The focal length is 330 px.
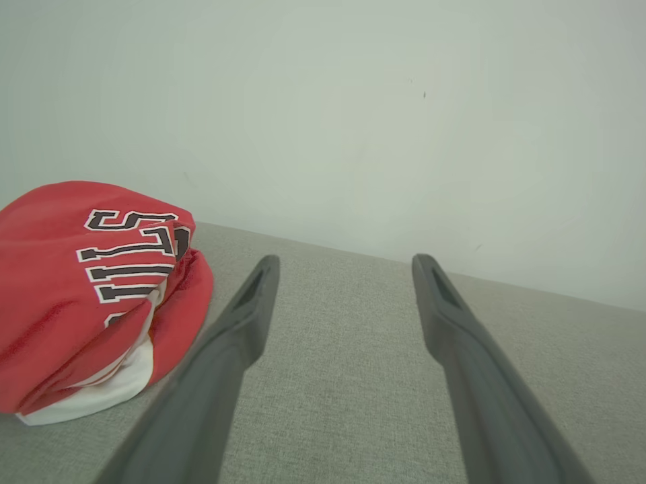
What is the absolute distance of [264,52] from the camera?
560mm

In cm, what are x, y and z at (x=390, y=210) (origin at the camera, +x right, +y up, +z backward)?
(13.4, 6.2, -62.9)

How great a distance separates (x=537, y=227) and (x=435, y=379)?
1.593ft

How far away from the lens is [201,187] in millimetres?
660

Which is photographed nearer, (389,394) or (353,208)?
(389,394)

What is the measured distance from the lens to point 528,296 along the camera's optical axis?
454 millimetres

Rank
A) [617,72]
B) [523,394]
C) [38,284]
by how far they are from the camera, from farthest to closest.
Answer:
[617,72] → [38,284] → [523,394]

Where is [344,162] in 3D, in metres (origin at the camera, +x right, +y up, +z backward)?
(0.042, 0.149, -0.608)

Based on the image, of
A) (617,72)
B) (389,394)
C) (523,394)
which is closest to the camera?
(523,394)

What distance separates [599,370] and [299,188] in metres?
0.529

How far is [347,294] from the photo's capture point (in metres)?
0.373

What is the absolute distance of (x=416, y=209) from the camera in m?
0.623

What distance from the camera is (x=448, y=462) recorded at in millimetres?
213

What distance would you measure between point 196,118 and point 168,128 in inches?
2.37

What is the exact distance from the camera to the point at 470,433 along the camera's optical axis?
0.062 m

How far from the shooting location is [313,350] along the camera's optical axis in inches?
11.26

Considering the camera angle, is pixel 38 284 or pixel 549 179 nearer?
pixel 38 284

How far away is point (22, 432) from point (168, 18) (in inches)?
24.28

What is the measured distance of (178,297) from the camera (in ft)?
0.986

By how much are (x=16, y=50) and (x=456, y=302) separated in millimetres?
872

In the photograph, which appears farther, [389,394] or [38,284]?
[389,394]

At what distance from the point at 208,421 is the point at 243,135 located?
0.610m

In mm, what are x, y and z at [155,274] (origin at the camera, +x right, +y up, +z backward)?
(-122, -24, -239)
